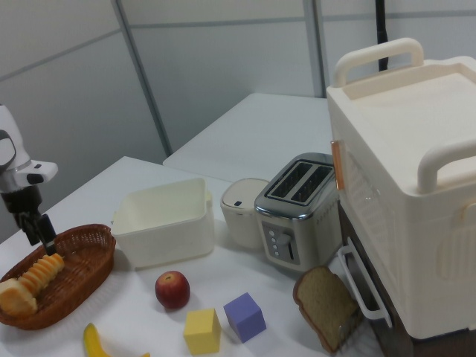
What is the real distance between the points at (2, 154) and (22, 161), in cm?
8.5
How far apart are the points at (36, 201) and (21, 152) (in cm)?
11.4
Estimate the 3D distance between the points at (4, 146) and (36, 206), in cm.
17.1
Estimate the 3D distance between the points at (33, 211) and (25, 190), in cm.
4.9
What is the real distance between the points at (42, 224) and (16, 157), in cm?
15.2
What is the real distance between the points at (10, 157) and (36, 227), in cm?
19.7
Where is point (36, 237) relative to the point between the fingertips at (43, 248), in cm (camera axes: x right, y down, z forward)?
-2.8, -2.3, 2.7
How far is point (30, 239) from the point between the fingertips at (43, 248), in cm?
4.6
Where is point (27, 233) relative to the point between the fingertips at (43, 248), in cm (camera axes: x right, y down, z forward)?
-4.3, -3.6, 0.9
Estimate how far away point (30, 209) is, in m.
0.98
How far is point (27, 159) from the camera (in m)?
0.98
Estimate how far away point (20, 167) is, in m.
0.95
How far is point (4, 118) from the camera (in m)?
0.91
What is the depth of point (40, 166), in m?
0.97
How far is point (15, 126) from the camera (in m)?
0.94
